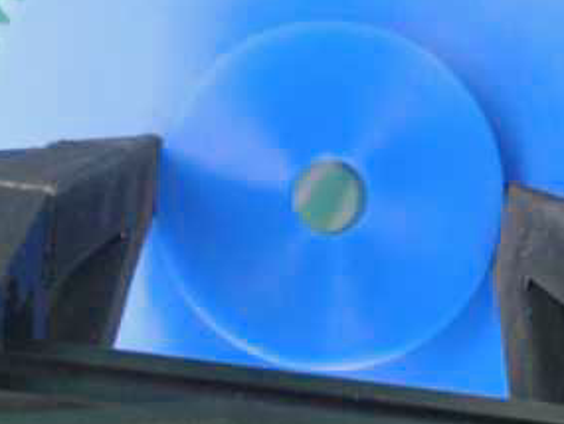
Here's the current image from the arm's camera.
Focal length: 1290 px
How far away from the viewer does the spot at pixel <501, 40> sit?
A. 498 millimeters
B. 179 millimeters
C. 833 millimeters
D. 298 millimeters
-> B.
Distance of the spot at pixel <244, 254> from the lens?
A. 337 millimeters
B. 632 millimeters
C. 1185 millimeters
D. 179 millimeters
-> D.
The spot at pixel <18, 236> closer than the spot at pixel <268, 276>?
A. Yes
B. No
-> A.
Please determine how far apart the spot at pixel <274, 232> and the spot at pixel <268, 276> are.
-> 6 millimeters
